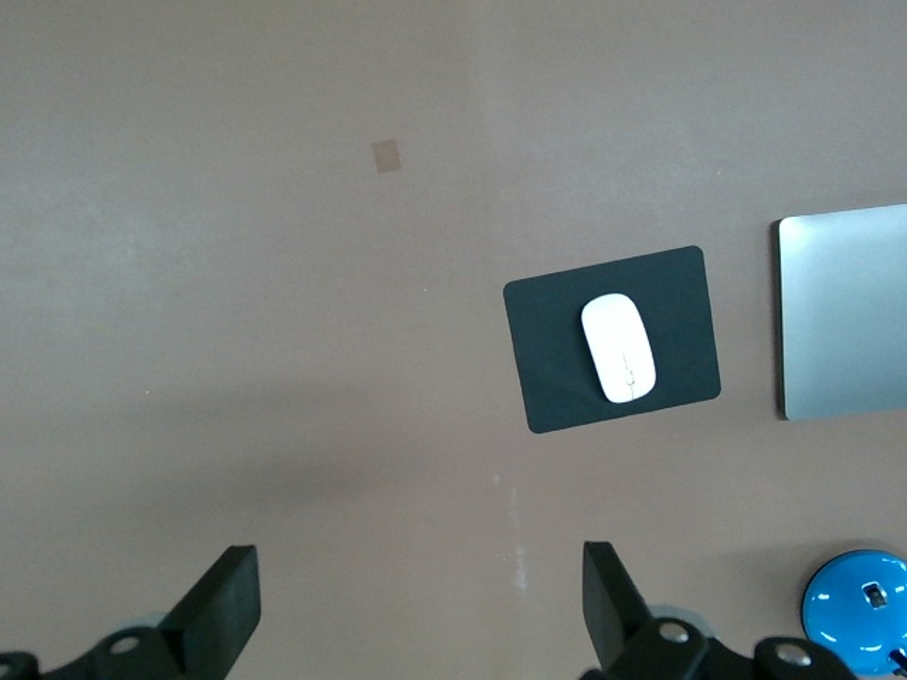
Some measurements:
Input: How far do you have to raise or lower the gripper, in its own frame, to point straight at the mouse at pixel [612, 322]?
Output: up 52 millimetres
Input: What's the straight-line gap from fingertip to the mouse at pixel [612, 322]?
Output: about 433 millimetres
